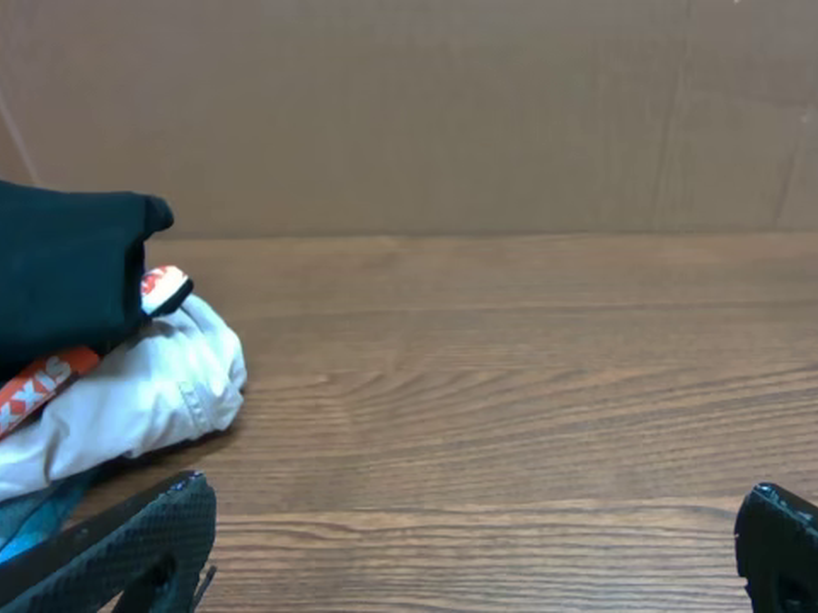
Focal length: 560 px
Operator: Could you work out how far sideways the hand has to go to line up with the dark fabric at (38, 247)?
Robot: 19.8 centimeters to the left
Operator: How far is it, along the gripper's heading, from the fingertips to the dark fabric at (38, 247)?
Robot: ~16.1 centimeters
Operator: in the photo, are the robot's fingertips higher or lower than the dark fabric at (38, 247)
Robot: lower
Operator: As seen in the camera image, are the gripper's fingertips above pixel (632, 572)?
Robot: yes
